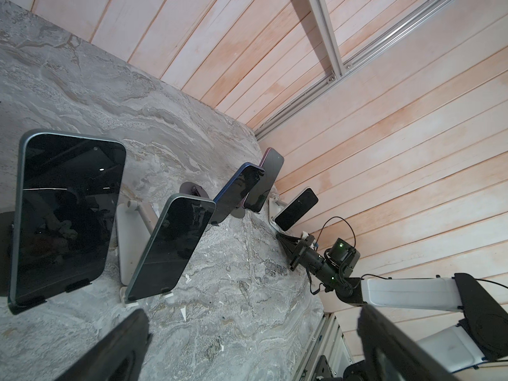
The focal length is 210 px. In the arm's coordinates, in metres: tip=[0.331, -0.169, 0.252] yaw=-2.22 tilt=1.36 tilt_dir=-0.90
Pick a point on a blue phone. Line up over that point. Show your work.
Blue phone: pixel (245, 179)
Going straight down, the gripper lands at: (62, 378)
Gap right in the image ≈ 0.108 m
Gap up in the image ≈ 0.260 m
Image right, in the arm's axes = (cos(yaw), sin(yaw)) = (cos(-2.22), sin(-2.22)) = (-0.605, -0.797)
Image up, in the arm's axes = (-sin(yaw), cos(yaw)) = (0.797, -0.605)
Move = gap right × image right + gap up × image up = 0.108 × (-0.605, -0.797) + 0.260 × (0.797, -0.605) = (0.142, -0.243) m
Target = tip + move = (0.331, -0.169) + (0.142, -0.243) = (0.473, -0.412) m
Distance to move = √(0.142² + (-0.243)²) = 0.281 m
Already lined up (within 0.02 m)? 0.281 ≥ 0.02, so no
